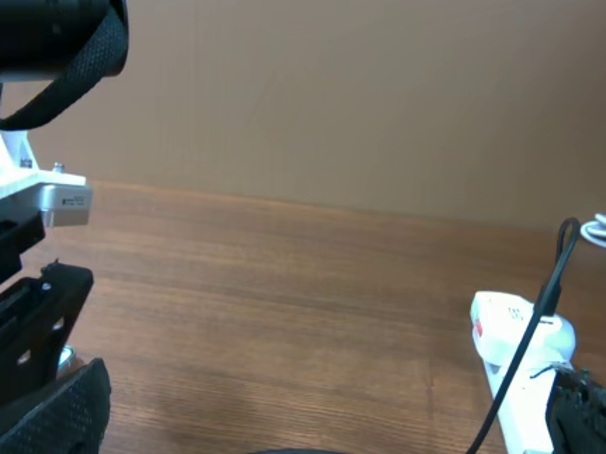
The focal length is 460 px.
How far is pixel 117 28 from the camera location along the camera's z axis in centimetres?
19.2

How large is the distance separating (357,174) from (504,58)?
0.754ft

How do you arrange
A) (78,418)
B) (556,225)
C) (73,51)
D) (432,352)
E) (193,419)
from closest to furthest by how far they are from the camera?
(78,418)
(73,51)
(193,419)
(432,352)
(556,225)

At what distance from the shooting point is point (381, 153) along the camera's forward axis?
60.1 cm

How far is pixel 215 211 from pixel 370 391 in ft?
1.108

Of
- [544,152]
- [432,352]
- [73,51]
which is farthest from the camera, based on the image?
[544,152]

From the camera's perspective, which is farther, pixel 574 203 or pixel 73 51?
pixel 574 203

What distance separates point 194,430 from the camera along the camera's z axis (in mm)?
300

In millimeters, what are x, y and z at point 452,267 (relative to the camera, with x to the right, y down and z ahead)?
(169, 46, 508)

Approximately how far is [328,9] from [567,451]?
21.22 inches

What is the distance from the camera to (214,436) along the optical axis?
0.977 feet

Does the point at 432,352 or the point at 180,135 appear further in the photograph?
the point at 180,135

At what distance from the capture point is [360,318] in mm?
417

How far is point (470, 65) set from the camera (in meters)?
0.537

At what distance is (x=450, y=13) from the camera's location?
51.5cm

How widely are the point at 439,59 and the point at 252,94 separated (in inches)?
9.33

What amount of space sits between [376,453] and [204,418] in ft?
0.379

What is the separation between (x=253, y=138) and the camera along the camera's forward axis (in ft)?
2.016

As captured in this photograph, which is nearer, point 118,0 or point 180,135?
point 118,0

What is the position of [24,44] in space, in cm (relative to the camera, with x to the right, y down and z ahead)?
(-10.4, -6.9, 17.5)

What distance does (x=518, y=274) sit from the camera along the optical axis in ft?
1.643

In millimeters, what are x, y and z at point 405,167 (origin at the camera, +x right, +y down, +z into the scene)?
(138, -79, 604)

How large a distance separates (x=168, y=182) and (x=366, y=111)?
0.972 ft
